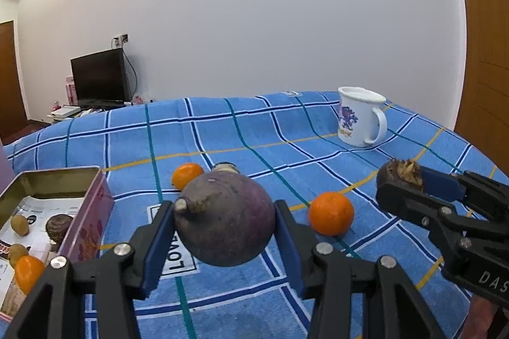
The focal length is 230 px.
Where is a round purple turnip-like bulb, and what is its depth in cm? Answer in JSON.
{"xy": [226, 217], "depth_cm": 9.1}
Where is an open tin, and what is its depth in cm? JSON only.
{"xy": [90, 224], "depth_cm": 18.0}
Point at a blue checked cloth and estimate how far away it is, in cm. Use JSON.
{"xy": [230, 302], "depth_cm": 14.3}
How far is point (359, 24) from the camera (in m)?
0.959
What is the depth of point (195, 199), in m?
0.097
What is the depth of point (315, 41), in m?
1.113
